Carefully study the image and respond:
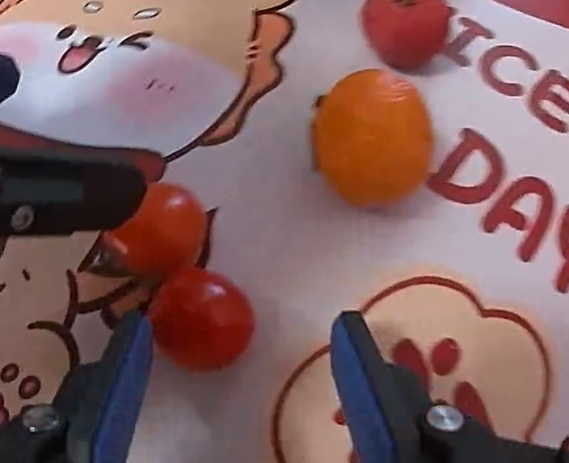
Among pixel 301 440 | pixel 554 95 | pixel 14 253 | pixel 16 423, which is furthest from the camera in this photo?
pixel 554 95

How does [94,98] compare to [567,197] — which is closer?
[567,197]

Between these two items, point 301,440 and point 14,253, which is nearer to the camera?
point 301,440

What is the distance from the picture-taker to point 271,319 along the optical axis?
14.5cm

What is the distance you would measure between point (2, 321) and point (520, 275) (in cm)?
17.2

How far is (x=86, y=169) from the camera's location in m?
0.103

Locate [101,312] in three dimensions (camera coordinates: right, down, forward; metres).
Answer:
(-0.057, 0.026, 0.147)

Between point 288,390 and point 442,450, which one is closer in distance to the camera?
point 442,450

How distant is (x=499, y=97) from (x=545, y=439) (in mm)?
125

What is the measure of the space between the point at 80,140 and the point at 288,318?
10.4 centimetres

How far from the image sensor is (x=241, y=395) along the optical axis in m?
0.136

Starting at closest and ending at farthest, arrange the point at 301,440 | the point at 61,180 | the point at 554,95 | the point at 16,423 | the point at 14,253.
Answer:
the point at 16,423
the point at 61,180
the point at 301,440
the point at 14,253
the point at 554,95

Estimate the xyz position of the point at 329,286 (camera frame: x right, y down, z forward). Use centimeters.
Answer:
(1.4, 1.7, 14.9)

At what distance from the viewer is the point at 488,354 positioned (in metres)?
0.137

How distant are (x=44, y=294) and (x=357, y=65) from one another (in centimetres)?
14.3

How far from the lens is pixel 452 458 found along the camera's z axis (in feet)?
0.235

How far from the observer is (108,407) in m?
0.080

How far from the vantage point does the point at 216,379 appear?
138mm

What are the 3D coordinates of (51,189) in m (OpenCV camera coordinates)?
(-0.048, -0.008, 0.093)

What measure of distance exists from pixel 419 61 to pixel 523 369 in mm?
115

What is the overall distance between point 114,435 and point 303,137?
0.400ft

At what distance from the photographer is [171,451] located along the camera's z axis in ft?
0.423

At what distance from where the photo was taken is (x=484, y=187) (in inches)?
6.31
